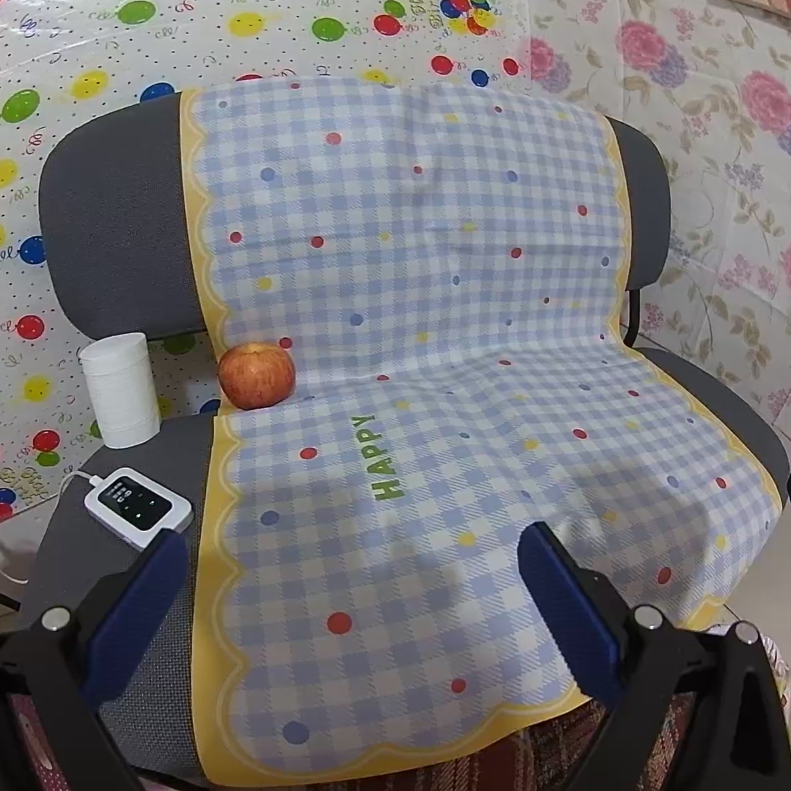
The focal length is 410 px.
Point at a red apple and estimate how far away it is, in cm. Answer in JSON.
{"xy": [257, 373], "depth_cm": 40.7}
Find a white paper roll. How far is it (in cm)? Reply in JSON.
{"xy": [116, 364], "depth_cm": 35.0}
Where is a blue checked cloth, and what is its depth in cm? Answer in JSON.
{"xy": [432, 246], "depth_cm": 43.1}
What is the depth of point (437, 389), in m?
0.446
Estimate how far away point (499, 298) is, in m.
0.486
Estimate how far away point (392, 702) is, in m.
0.197
